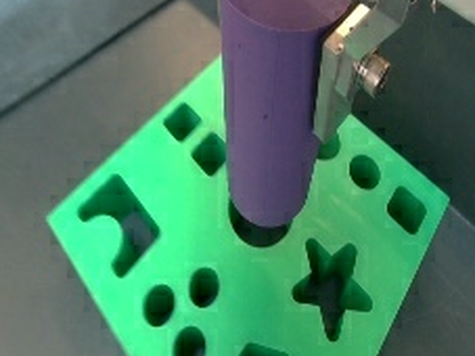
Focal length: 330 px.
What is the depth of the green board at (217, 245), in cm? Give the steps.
Physical span ≈ 24.1 cm
Opposite edges: (84, 182), (388, 326)
Span in pixels = √((388 − 84)² + (326 − 182)²) = 336 px
Distance = focal length × physical span / span in pixels = 330 × 24.1 / 336 = 23.7 cm
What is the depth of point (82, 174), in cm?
31.9
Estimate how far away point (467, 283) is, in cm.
28.1
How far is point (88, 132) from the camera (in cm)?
34.2
